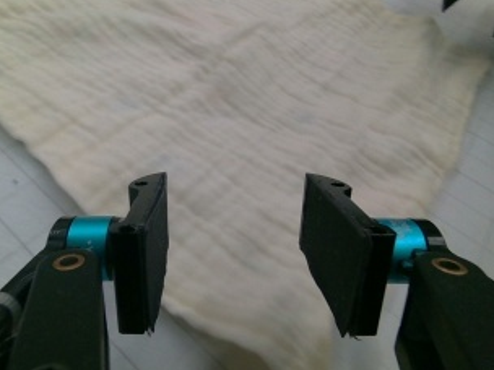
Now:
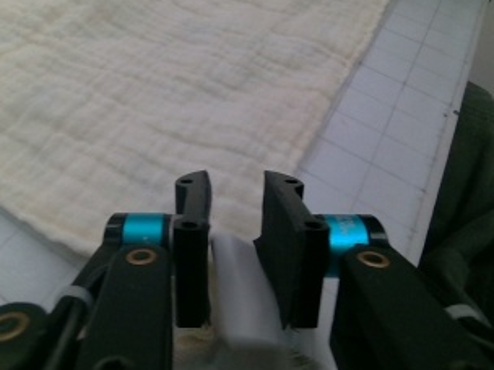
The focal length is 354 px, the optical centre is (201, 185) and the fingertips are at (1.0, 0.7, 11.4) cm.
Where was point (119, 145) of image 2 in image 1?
[232, 227]
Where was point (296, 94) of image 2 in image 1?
[395, 201]
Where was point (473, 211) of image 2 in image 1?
out of view
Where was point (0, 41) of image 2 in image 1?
[131, 107]
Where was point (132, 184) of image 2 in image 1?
[243, 268]
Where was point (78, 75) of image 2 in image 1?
[199, 150]
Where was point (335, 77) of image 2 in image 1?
[430, 187]
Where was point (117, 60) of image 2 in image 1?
[233, 141]
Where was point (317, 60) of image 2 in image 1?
[414, 166]
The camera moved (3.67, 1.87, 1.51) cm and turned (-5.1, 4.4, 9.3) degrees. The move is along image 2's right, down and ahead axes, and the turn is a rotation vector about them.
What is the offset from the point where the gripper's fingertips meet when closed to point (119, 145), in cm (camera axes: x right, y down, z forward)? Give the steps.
Match in image 1: (232, 227)
Lens distortion: small
Without the rotation = (232, 227) rotated by (5.1, -4.4, -9.3) degrees = (209, 192)
Disparity in x = 209 − 119 = 90 px
Pixels from centre = 209 − 201 = 8 px
Depth = (focal length × move right − pixels from centre × move ahead) ÷ disparity = (354 × 3.67 − 8 × 1.51) ÷ 90 = (1299.18 − 12.08) ÷ 90 = 1287.1 ÷ 90 = 14.3 cm
Right of the camera = (x − centre x) × depth ÷ focal length = (119 − 201) × 14.3 ÷ 354 = -3.3 cm
Down from the camera = (y − centre y) × depth ÷ focal length = (145 − 185) × 14.3 ÷ 354 = -1.6 cm
From the fingertips = (right, down, depth) − fingertips = (-3.3, -1.6, 14.3) − (1.0, 0.7, 11.4) = (-4.3, -2.3, 2.9) cm
Between the fingers? no
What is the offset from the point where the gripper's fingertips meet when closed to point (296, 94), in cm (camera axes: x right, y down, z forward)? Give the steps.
Match in image 1: (395, 201)
Lens distortion: small
Without the rotation = (395, 201) rotated by (5.1, -4.4, -9.3) degrees = (359, 141)
Disparity in x = 359 − 296 = 63 px
Pixels from centre = 359 − 201 = 158 px
Depth = (focal length × move right − pixels from centre × move ahead) ÷ disparity = (354 × 3.67 − 158 × 1.51) ÷ 63 = (1299.18 − 238.58) ÷ 63 = 1060.6 ÷ 63 = 16.8 cm
Right of the camera = (x − centre x) × depth ÷ focal length = (296 − 201) × 16.8 ÷ 354 = 4.5 cm
Down from the camera = (y − centre y) × depth ÷ focal length = (94 − 185) × 16.8 ÷ 354 = -4.3 cm
From the fingertips = (right, down, depth) − fingertips = (4.5, -4.3, 16.8) − (1.0, 0.7, 11.4) = (3.5, -5.0, 5.4) cm
Between the fingers? no
